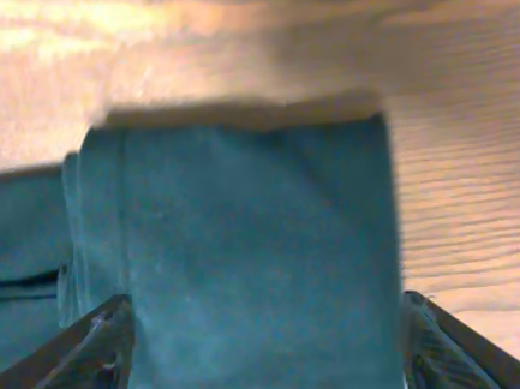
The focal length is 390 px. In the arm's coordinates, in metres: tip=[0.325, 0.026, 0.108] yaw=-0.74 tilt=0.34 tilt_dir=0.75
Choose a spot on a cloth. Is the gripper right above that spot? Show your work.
Cloth: pixel (227, 221)
Going straight down, the gripper lands at: (258, 233)
Error right in the image: about -0.016 m
Error up in the image: about 0.006 m
Image right, in the arm's axes = (cos(yaw), sin(yaw)) = (cos(-0.74), sin(-0.74)) = (0.738, -0.674)
Image up, in the arm's axes = (-sin(yaw), cos(yaw)) = (0.674, 0.738)
Move = error right * image right + error up * image up = -0.016 * (0.738, -0.674) + 0.006 * (0.674, 0.738) = (-0.008, 0.015) m
Goal = tip + move = (0.325, 0.026) + (-0.008, 0.015) = (0.317, 0.041) m
Length of the move = sqrt((-0.008)^2 + 0.015^2) = 0.017 m
Lined up (within 0.02 m)? 0.017 < 0.02, so yes
